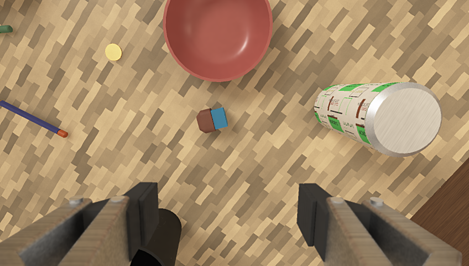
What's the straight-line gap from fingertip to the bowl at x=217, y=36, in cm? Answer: About 22.3 centimeters
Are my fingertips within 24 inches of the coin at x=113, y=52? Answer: Yes
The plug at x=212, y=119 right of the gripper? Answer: No
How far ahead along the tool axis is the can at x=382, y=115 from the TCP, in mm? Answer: About 57 millimeters
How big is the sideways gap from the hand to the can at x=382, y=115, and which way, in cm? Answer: 10.5 centimeters to the right
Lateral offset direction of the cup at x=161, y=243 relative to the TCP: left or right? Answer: Left
